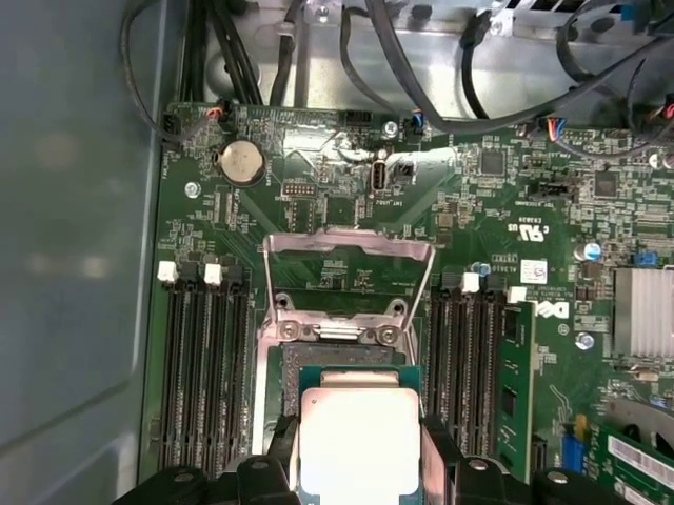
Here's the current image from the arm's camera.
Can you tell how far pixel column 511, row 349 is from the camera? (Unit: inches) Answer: 7.3 inches
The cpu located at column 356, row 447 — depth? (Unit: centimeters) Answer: 14.7 centimeters
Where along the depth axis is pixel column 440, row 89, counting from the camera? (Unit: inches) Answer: 8.7 inches
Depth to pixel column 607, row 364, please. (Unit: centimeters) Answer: 20.3 centimeters
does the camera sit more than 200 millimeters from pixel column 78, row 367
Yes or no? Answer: no
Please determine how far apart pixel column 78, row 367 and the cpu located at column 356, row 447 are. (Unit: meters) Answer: 0.103 meters
